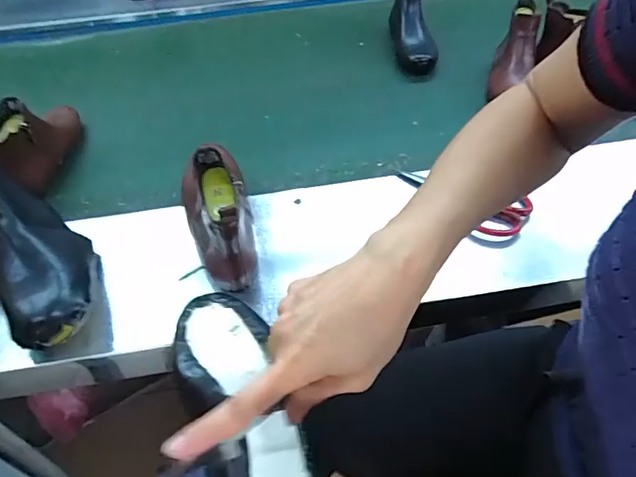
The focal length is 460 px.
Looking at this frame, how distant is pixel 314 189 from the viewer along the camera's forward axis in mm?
692

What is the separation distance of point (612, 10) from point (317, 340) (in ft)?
0.813

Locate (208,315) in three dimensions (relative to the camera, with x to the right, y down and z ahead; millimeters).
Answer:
(-102, 71, 425)

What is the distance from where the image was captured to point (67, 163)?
0.823m

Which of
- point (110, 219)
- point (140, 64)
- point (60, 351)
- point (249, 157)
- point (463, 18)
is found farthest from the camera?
point (463, 18)

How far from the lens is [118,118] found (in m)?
0.942

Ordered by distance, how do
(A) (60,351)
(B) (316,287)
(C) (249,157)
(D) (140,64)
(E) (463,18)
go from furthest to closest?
(E) (463,18), (D) (140,64), (C) (249,157), (A) (60,351), (B) (316,287)

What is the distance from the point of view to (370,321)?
27.1 cm

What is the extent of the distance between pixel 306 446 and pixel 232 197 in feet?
0.956

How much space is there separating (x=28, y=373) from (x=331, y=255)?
392mm

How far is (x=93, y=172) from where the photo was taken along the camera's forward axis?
828mm

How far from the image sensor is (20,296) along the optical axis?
0.513 m

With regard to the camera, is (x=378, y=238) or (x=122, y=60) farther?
(x=122, y=60)

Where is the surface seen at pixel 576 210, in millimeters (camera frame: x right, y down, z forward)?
(316, -35, 561)

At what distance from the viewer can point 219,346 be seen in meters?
0.392

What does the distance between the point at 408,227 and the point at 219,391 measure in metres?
0.196

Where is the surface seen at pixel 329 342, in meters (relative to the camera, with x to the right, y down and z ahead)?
(0.006, 0.060, 0.268)

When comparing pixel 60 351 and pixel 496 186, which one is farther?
pixel 60 351

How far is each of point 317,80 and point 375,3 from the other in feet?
1.112

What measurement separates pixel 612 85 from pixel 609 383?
0.167 m

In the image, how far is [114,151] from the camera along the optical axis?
88.1 cm

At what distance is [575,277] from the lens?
0.563 m

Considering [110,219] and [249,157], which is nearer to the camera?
[110,219]
